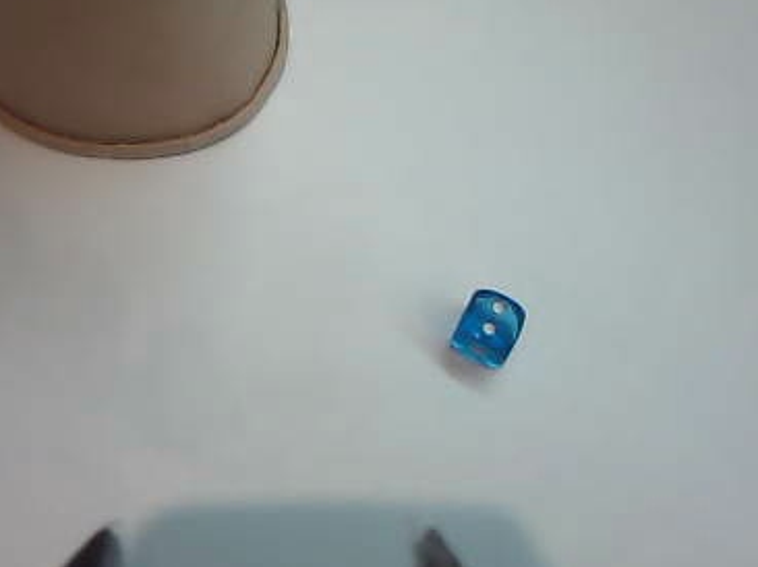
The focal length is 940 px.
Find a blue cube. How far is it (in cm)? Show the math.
Pixel: (491, 325)
Edge pixels: (472, 360), (505, 296)
Apparent span = √((505 - 472)² + (360 - 296)²) = 72 px
Actual span ≈ 1.5 cm
Distance from the camera = focal length · actual span / apparent span = 940 · 1.5 / 72 = 19.6 cm
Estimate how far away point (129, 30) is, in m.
0.18
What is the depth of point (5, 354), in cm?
18.6
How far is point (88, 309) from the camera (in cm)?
19.2
